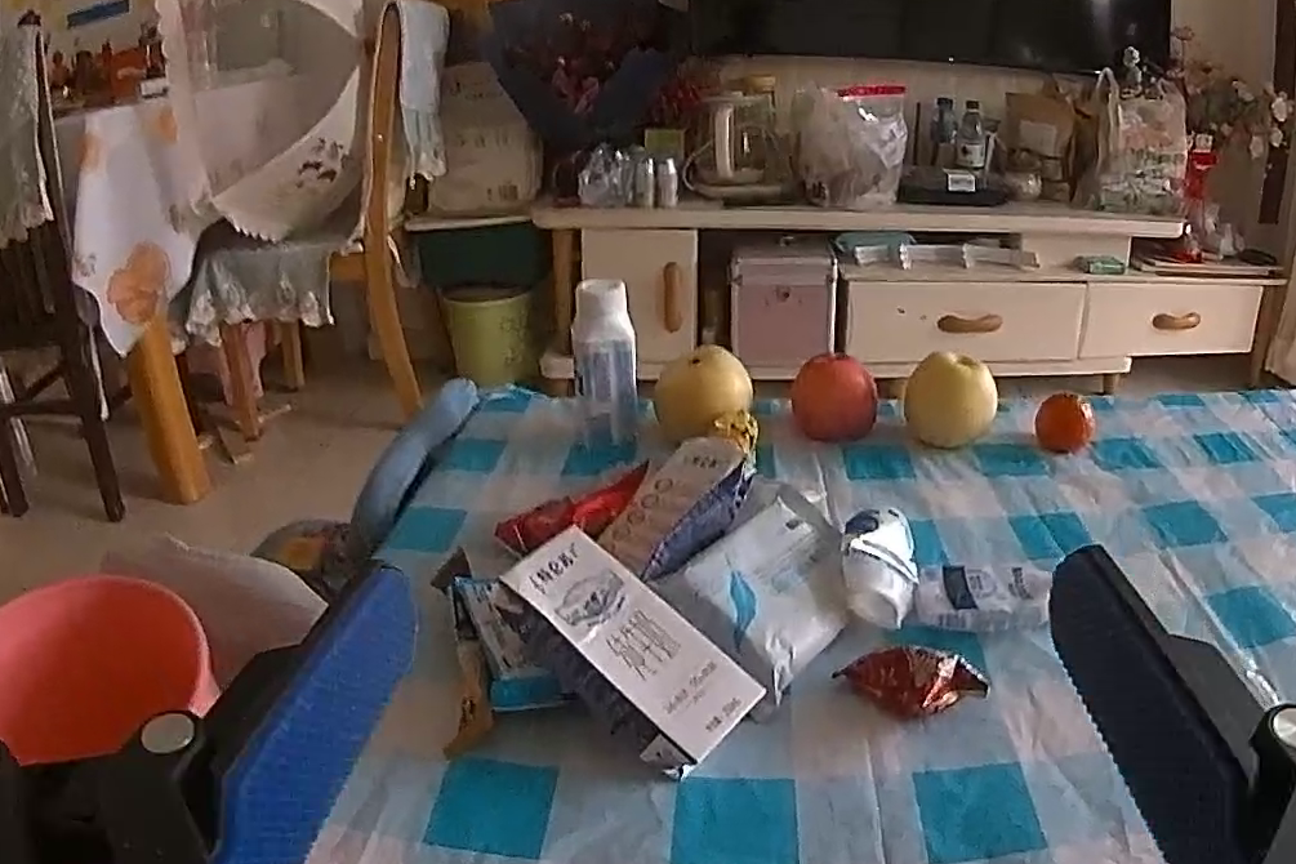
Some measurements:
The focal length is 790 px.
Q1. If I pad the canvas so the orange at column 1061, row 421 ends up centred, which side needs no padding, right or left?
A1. Left

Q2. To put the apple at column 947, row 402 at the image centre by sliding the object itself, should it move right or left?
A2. Left

